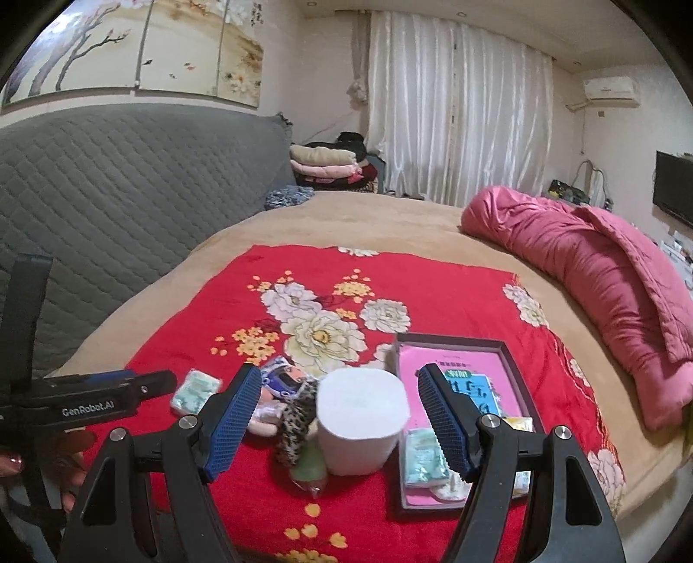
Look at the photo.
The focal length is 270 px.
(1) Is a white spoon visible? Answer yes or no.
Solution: no
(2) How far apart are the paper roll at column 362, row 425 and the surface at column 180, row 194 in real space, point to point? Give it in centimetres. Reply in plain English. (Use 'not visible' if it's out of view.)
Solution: From the paper roll at column 362, row 425 to the surface at column 180, row 194 it is 95.1 cm.
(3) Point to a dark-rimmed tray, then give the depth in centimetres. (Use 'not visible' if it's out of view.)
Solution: column 492, row 370, 42.2 cm
